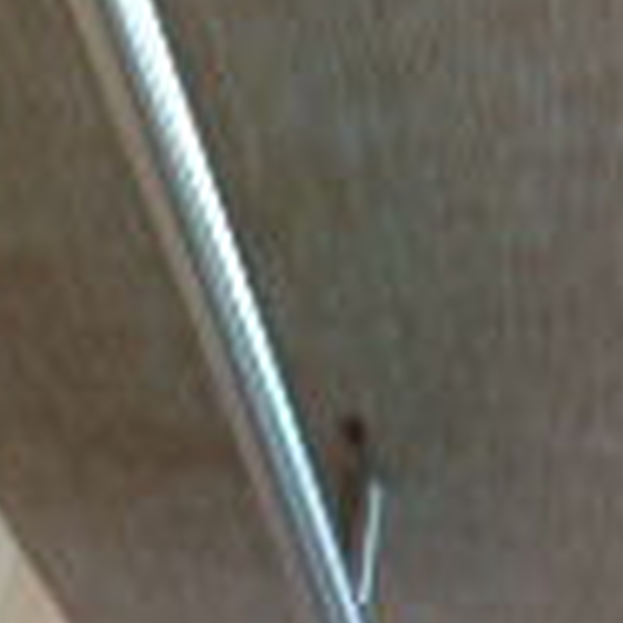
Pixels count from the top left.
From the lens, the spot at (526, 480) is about 7.0 in away.
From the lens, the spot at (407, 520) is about 7.6 in away.
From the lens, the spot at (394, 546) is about 7.9 in away.
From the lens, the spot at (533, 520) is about 7.3 in away.
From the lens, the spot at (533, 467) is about 7.0 in away.
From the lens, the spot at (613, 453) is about 6.7 in away.
